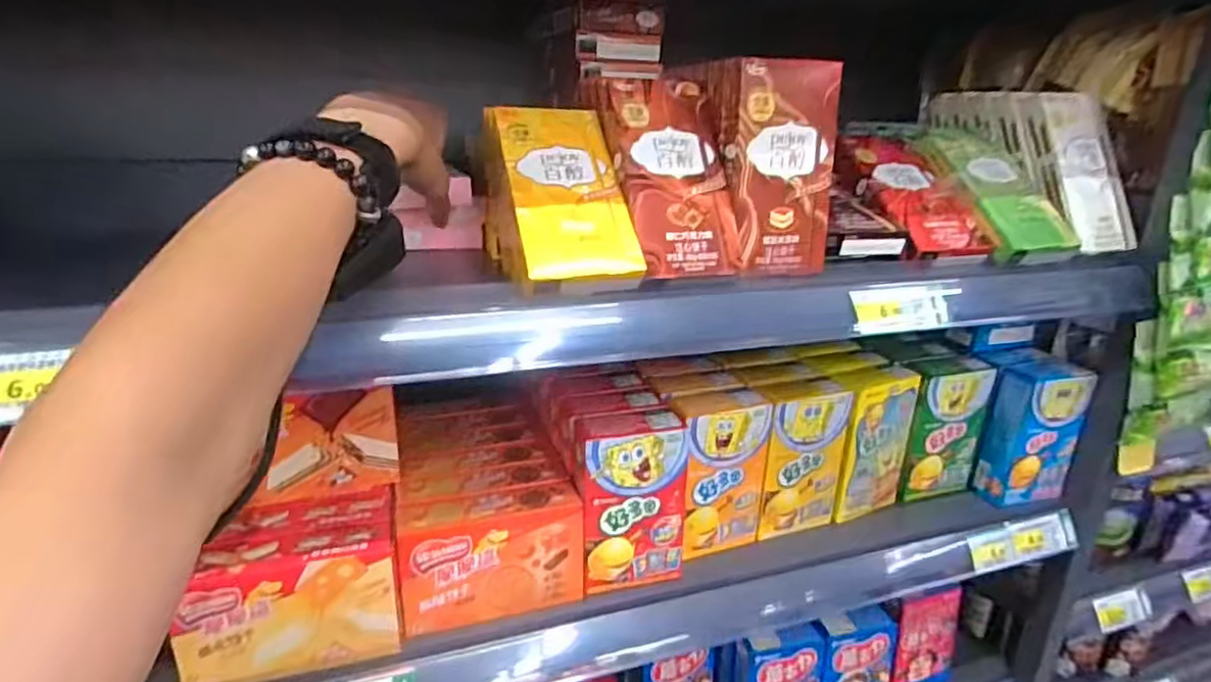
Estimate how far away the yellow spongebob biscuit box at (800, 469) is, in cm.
63.6
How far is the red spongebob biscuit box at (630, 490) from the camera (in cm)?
55.5
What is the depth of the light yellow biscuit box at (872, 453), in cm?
67.4
